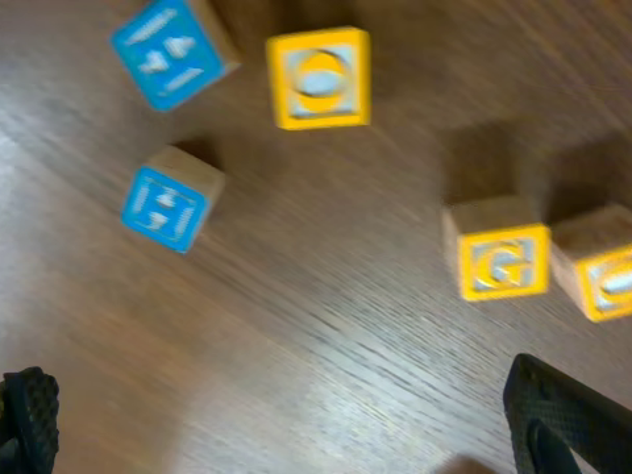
distance, fingertips to the yellow block near (628, 278) - 15 centimetres
the cube near (178, 184) distance along gripper axis - 9 centimetres
required lateral move for the cube near (178, 184) - left
